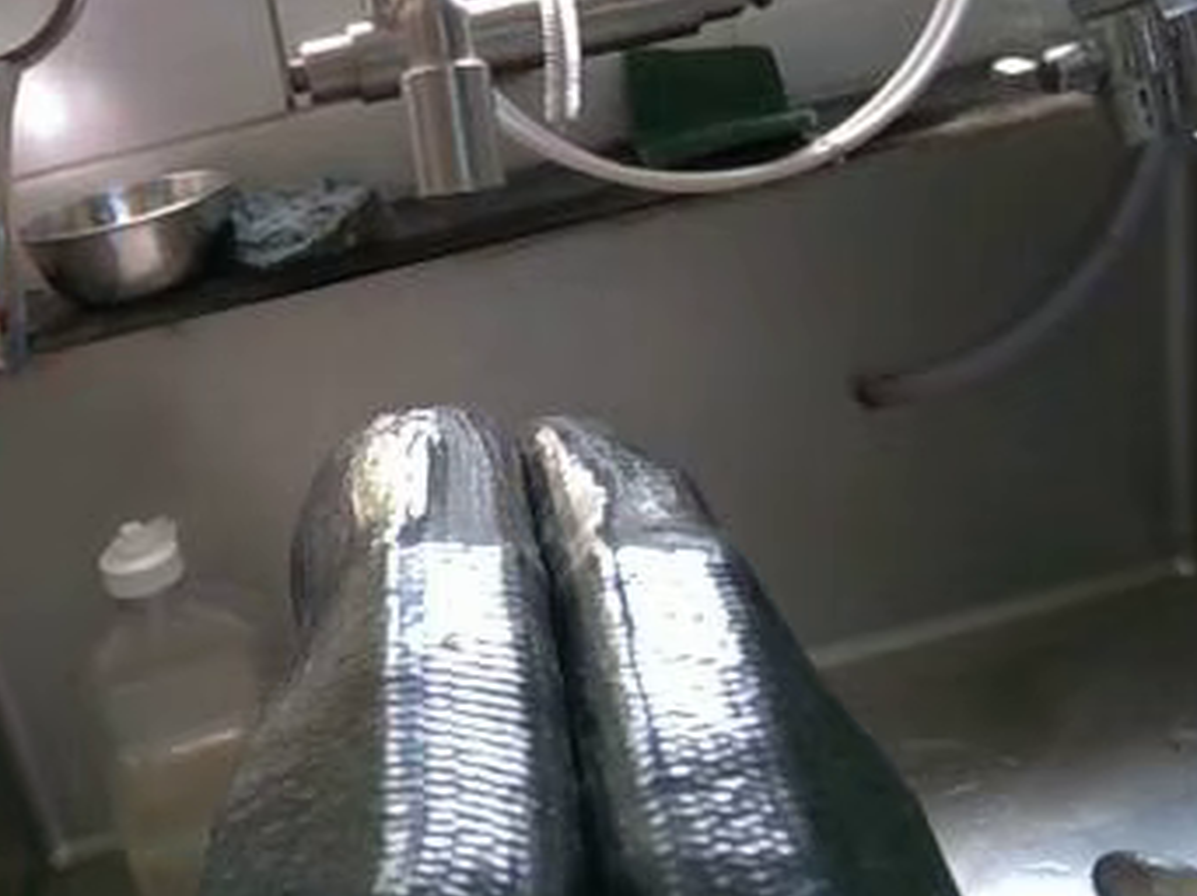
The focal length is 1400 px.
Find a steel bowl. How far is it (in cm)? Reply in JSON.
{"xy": [127, 243], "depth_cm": 52.2}
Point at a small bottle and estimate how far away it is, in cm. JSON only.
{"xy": [180, 663], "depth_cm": 49.7}
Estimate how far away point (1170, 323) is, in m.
0.58
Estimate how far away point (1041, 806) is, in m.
0.52
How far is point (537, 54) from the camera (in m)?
0.52
